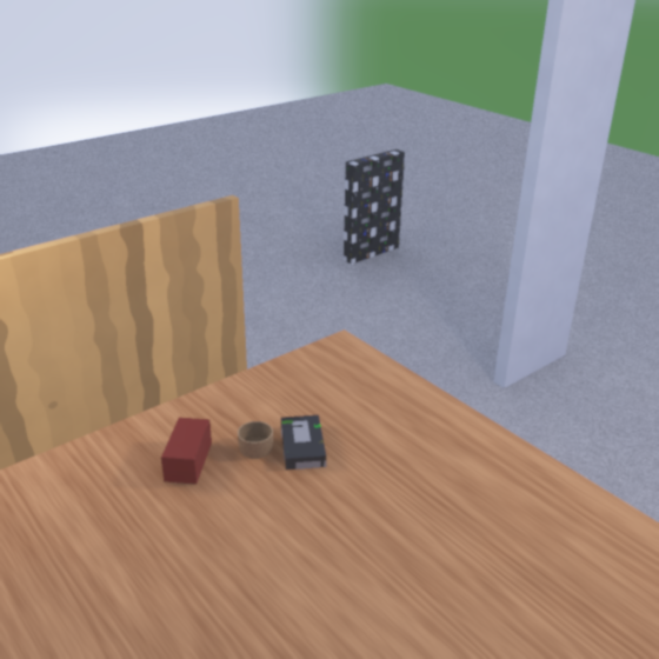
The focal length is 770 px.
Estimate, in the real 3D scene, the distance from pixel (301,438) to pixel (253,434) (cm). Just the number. 7.3
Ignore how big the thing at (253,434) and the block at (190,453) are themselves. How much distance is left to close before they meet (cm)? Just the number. 3.8
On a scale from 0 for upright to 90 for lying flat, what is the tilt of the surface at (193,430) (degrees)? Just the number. 90
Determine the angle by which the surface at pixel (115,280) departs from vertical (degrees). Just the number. 0
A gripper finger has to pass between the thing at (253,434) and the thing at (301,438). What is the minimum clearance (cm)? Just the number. 1.3
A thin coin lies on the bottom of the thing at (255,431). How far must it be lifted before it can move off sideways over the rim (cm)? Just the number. 2.5
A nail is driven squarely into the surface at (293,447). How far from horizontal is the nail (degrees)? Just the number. 90
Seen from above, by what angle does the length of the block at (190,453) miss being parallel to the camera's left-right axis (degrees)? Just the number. 85
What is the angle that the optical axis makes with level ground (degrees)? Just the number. 30
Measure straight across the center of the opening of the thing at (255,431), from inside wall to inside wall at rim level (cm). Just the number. 4.4
